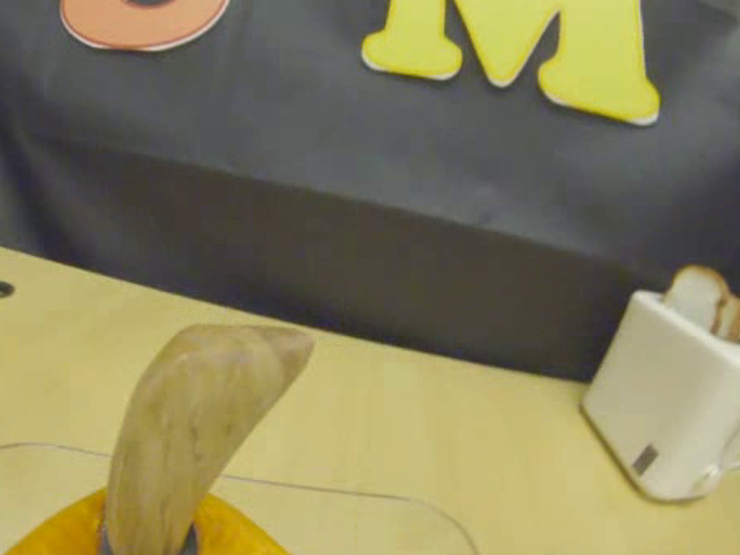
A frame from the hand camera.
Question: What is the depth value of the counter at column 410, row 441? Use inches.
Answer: 17.4 inches.

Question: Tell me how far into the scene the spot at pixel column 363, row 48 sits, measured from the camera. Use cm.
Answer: 61.8 centimeters.

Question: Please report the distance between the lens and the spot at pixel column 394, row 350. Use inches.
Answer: 25.6 inches.

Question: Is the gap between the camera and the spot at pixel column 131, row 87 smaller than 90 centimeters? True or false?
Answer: True.

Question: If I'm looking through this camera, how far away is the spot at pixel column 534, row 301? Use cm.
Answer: 64.5 centimeters.

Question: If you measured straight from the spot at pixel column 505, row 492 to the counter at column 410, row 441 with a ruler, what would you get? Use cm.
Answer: 10.0 centimeters.

